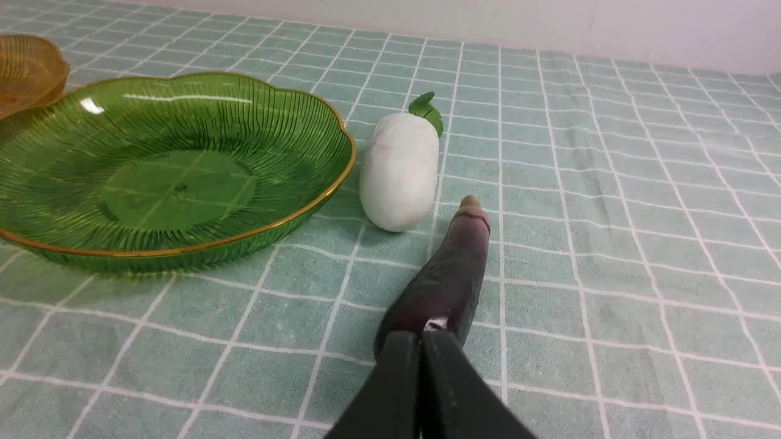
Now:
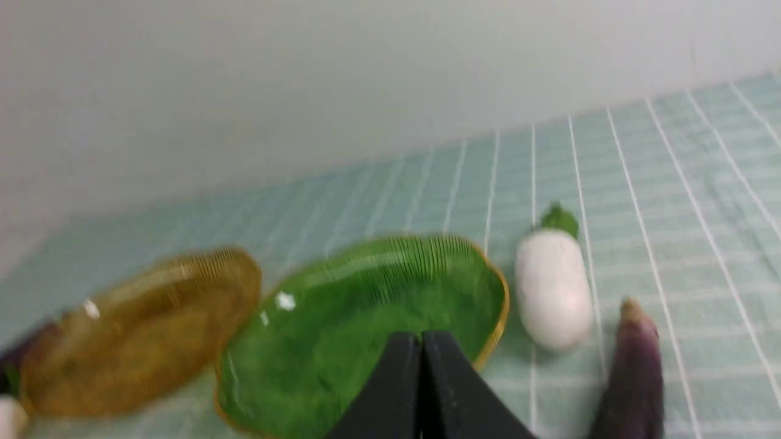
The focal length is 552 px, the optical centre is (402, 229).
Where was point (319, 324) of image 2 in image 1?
[125, 148]
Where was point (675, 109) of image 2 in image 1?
[559, 64]
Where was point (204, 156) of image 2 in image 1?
out of view
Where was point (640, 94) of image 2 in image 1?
[532, 40]
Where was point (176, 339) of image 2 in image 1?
out of view
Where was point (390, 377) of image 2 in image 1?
on the gripper
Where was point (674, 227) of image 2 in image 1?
[529, 156]
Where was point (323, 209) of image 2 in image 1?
[170, 46]
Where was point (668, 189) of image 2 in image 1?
[533, 125]
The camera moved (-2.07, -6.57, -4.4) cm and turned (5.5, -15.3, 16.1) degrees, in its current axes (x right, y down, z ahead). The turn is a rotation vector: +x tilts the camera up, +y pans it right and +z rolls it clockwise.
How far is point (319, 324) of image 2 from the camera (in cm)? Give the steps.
In image 1: (125, 148)
Lens distortion: small
With the camera's turn undone = (125, 148) rotated by (-5.5, 15.3, -16.1) degrees = (287, 259)
Parallax in y = 259 - 324 = -65 px
Pixels from centre = 259 - 229 = 30 px
Depth = (focal length * move down - pixels from centre * move ahead) / parallax = (552 * (-6.57) - 30 * (-4.4)) / (-65) = (-3626.64 - (-132)) / (-65) = -3494.64 / (-65) = 53.8 cm
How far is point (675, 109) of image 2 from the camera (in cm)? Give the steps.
In image 1: (559, 64)
Lens distortion: small
With the camera's turn undone = (559, 64) rotated by (-5.5, 15.3, -16.1) degrees = (674, 44)
Parallax in y = 44 - 109 = -65 px
Pixels from centre = 44 - 229 = -185 px
Depth = (focal length * move down - pixels from centre * move ahead) / parallax = (552 * (-6.57) - (-185) * (-4.4)) / (-65) = (-3626.64 - 814) / (-65) = -4440.64 / (-65) = 68.3 cm
